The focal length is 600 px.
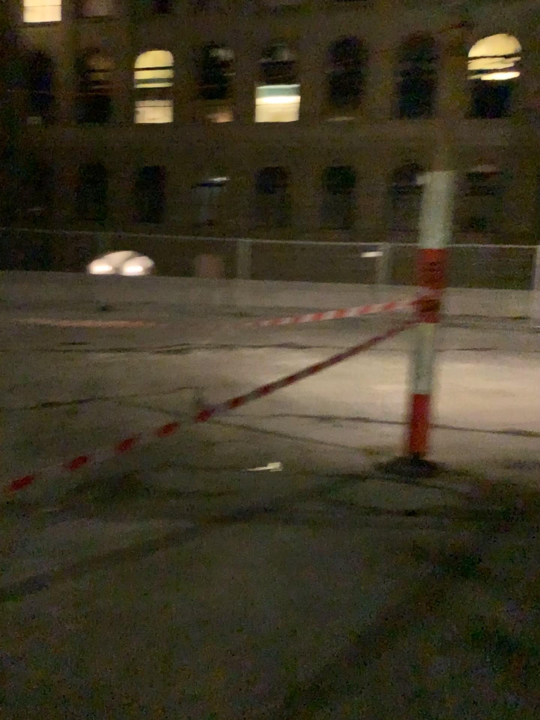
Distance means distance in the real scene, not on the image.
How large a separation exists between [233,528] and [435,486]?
138cm

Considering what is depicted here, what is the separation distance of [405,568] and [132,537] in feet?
4.37

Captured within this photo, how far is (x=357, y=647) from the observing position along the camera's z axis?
2.16 m

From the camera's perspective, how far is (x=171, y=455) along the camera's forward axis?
13.8 feet

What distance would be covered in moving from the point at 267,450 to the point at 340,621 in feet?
6.89

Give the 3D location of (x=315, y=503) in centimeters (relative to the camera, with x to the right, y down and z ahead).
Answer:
(27, 87, 344)

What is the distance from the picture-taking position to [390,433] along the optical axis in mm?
4809

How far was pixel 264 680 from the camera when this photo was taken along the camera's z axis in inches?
77.9

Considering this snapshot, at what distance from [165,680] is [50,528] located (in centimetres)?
136

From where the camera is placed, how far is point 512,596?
2.50m

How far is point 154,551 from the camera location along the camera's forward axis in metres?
2.86

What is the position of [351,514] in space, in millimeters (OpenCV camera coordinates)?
(455, 895, 3299)

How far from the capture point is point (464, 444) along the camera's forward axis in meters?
4.61

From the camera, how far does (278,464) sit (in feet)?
13.4

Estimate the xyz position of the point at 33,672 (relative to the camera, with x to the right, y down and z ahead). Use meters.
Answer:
(-0.79, 1.07, 2.01)

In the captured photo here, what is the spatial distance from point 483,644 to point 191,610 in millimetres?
1110

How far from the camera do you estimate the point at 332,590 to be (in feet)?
8.28
